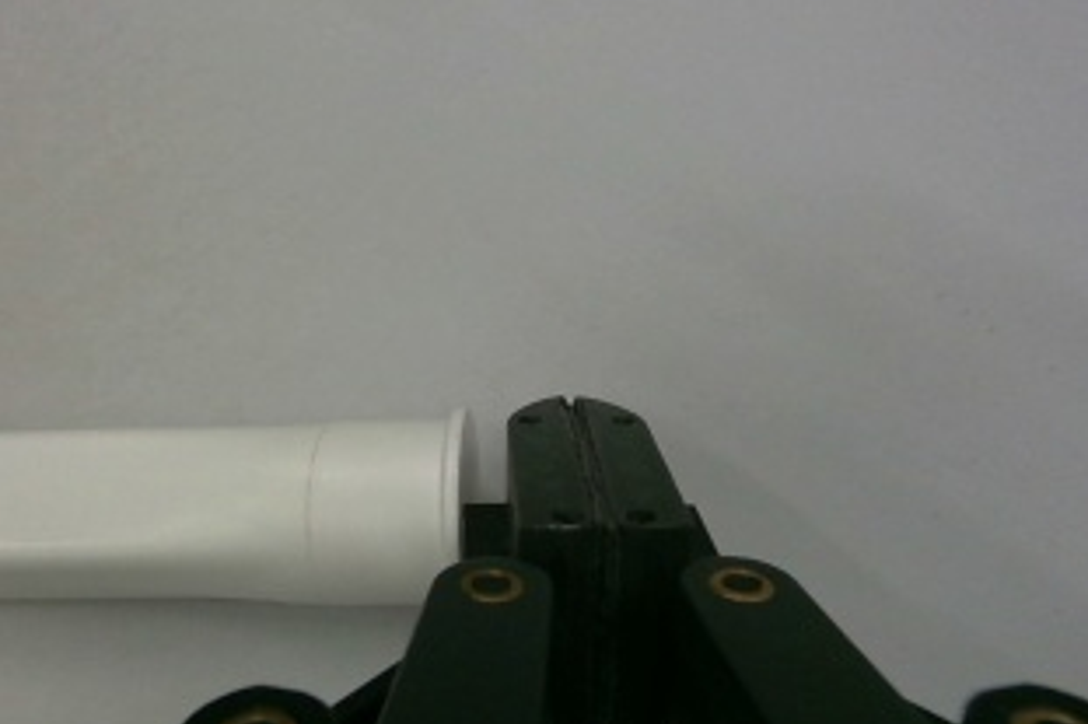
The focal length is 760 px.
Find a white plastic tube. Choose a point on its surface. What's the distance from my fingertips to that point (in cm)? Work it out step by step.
Where the fingertips would meet: at (562, 470), depth ≈ 11.2 cm
White plastic tube: at (264, 512), depth ≈ 10.3 cm
Ahead = object depth - fingertip depth = 10.3 - 11.2 = -0.9 cm
Right of the fingertips ≈ -4.1 cm
Down from the fingertips ≈ 0.5 cm
Total distance = sqrt(ahead^2 + right^2 + down^2) = sqrt((-0.9)^2 + (-4.1)^2 + 0.5^2) = 4.2 cm
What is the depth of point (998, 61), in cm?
15.8
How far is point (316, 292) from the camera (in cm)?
13.5
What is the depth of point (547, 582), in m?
0.071
